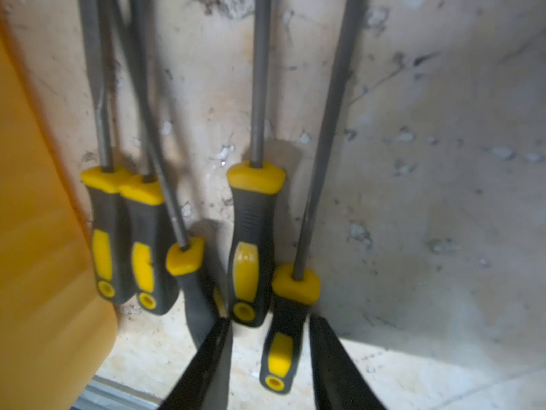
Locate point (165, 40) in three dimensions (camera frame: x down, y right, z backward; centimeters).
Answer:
(-4.3, -3.0, -6.3)

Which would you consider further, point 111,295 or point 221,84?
point 111,295

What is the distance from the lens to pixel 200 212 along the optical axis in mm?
86

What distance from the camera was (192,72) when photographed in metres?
0.065

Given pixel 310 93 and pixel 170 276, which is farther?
pixel 170 276

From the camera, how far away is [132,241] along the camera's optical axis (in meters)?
0.086

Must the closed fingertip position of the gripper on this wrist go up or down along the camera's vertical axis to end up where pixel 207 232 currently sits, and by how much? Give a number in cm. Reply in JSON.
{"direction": "up", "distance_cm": 4.0}

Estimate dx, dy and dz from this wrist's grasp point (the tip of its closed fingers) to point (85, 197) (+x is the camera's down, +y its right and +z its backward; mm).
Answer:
(-53, -82, 0)

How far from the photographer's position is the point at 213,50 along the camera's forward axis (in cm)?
6.2

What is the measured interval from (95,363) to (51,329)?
1.46 inches

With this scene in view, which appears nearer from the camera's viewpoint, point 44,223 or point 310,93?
point 310,93

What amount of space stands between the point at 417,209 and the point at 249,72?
0.195 feet

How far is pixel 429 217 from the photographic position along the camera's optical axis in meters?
0.069

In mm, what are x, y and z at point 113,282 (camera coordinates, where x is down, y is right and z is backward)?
(30, -67, -92)

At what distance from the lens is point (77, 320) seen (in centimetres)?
9.8

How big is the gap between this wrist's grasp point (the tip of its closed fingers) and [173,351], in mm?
77

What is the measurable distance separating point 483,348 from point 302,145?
0.298ft

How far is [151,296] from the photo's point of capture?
9.2cm

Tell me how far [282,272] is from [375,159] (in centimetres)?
4.5

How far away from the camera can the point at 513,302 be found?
74mm

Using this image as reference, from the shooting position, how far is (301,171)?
0.071 metres

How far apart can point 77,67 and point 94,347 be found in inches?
4.53

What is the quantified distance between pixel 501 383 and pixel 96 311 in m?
0.171

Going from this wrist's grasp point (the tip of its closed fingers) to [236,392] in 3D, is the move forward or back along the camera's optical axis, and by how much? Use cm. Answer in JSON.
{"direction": "forward", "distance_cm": 4.1}

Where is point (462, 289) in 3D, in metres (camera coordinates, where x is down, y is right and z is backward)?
(0.025, 0.060, -0.076)
